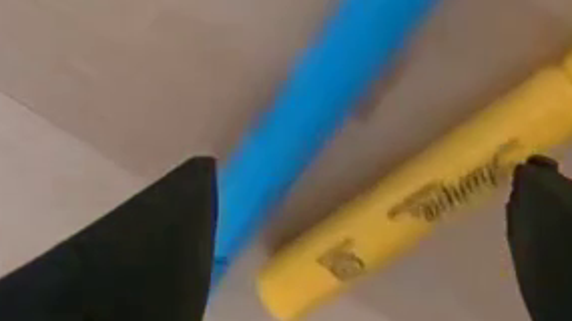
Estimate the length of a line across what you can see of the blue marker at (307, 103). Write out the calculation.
Physical size ≈ 1.6 cm
Edge pixels: (283, 85), (340, 127)
Size in pixels = √((340 − 283)² + (127 − 85)²) = 71 px
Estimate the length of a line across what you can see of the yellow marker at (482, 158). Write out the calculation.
Physical size ≈ 1.5 cm
Edge pixels: (459, 127), (500, 184)
Size in pixels = √((500 − 459)² + (184 − 127)²) = 70 px
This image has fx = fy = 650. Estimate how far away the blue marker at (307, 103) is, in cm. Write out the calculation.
Distance = focal length × physical size ÷ size in pixels = 650 × 1.6 ÷ 71 = 14.6 cm
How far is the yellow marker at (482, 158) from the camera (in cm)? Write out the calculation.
Distance = focal length × physical size ÷ size in pixels = 650 × 1.5 ÷ 70 = 13.9 cm
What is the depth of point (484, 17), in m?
0.148
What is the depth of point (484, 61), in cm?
15.1
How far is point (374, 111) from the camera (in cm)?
15.7
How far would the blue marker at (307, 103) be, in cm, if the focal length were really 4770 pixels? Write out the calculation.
Distance = focal length × physical size ÷ size in pixels = 4770 × 1.6 ÷ 71 = 107.5 cm
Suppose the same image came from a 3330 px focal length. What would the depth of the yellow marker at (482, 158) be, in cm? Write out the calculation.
Distance = focal length × physical size ÷ size in pixels = 3330 × 1.5 ÷ 70 = 71.4 cm
